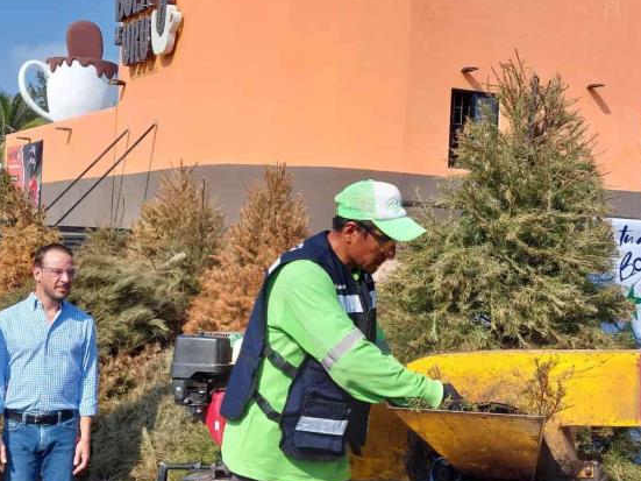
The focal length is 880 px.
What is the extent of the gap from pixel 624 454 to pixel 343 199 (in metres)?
2.89

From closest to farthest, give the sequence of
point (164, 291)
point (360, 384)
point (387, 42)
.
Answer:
point (360, 384), point (164, 291), point (387, 42)

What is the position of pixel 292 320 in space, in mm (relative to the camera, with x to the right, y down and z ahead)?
(-103, 296, 3241)

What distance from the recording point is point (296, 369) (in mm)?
3286

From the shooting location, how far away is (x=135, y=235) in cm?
985

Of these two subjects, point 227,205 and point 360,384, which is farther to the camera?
point 227,205

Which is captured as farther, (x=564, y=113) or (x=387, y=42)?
(x=387, y=42)

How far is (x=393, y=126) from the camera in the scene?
41.7ft

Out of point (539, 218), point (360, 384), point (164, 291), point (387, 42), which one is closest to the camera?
point (360, 384)

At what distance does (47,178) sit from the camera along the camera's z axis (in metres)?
19.0

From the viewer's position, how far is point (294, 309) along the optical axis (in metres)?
3.21

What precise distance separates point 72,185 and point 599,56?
988cm

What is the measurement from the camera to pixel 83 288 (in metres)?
7.14

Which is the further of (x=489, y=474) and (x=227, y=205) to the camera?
(x=227, y=205)

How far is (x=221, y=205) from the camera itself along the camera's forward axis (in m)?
12.6

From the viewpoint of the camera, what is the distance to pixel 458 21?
42.9ft

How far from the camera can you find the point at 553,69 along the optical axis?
44.9 feet

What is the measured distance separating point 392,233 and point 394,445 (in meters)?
1.01

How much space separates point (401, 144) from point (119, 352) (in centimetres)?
687

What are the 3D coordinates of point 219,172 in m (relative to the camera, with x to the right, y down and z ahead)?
(-1.51, -1.01, 13.18)

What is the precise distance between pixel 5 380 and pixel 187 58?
32.6 feet

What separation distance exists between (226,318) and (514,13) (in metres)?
8.21

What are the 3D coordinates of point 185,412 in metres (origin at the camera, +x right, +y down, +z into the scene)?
(-0.88, 1.12, 5.75)
